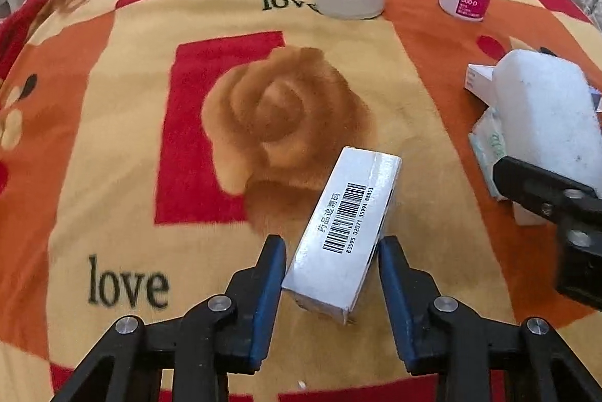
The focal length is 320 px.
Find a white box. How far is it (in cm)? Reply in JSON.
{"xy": [337, 245], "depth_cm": 11.5}
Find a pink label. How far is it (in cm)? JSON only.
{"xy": [473, 0], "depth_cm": 24.2}
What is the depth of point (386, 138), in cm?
18.3
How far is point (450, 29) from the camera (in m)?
0.248
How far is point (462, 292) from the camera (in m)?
0.139
